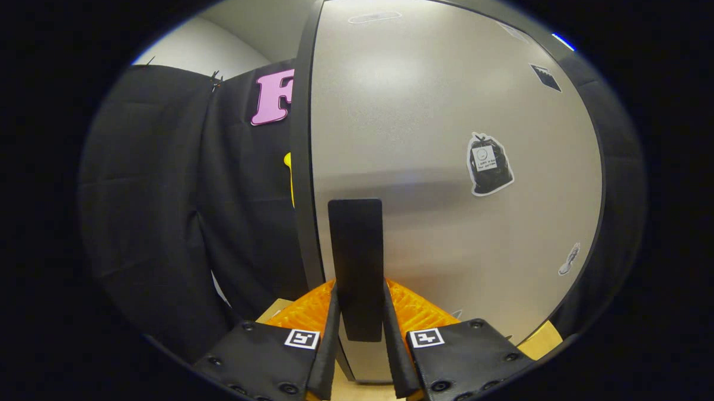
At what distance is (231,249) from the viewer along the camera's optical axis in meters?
0.597

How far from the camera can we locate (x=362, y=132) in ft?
0.477

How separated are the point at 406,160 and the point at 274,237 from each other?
0.591m

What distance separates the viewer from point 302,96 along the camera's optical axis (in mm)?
144

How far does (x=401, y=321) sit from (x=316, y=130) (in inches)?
6.47

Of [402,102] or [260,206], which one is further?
[260,206]

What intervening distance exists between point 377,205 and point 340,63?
0.161m

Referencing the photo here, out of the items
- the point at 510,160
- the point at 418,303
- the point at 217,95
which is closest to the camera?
the point at 418,303

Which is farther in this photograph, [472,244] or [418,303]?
[472,244]

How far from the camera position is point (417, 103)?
13.9 cm

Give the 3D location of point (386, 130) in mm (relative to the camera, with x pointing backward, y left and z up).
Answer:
(-144, -24, 65)

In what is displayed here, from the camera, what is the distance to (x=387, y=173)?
0.148 m

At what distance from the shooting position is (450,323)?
6.9cm

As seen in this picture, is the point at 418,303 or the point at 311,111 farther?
the point at 311,111

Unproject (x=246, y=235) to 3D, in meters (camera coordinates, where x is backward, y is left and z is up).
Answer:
(-0.594, 0.400, -0.143)

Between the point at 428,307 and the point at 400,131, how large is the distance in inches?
5.75

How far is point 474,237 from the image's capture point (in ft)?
0.488

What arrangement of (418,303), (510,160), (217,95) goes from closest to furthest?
(418,303)
(510,160)
(217,95)

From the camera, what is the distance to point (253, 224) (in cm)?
58.8

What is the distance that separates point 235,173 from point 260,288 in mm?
527

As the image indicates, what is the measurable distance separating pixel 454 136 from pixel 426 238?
0.103m

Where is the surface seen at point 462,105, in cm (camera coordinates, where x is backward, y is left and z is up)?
(-13.3, -9.5, 9.8)

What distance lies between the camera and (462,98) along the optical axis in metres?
0.132
